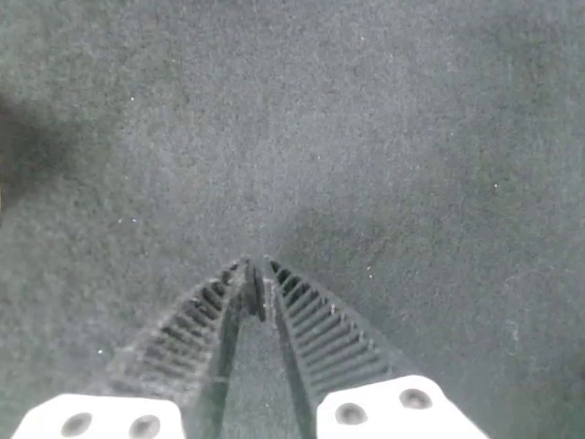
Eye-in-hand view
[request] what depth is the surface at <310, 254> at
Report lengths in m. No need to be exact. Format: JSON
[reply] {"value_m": 0.14}
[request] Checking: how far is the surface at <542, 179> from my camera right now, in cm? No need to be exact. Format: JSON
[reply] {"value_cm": 15}
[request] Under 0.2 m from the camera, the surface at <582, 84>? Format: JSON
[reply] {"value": true}
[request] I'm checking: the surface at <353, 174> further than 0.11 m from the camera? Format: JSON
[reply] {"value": true}
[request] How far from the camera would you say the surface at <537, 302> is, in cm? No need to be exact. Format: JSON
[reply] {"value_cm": 15}
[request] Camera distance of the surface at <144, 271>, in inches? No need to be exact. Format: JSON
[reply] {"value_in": 5}
